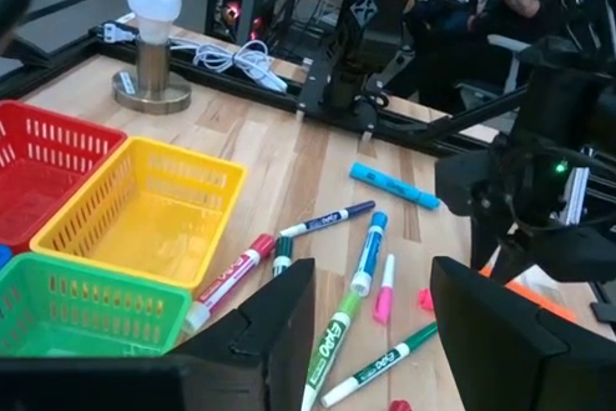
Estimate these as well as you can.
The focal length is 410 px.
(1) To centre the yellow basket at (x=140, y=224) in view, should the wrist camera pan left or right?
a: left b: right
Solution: a
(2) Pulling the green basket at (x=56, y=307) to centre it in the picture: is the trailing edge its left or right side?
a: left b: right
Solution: a
